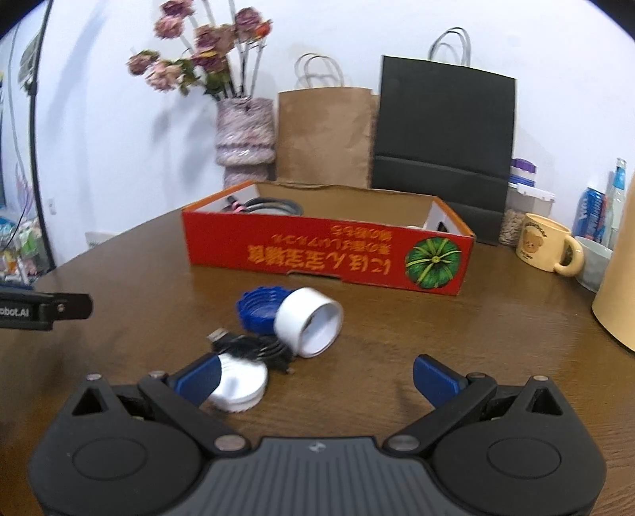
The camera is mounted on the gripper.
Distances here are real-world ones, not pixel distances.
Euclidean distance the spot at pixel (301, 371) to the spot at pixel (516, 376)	17.1 cm
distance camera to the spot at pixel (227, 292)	28.9 cm
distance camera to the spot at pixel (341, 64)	49.9 cm
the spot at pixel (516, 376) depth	19.1 cm
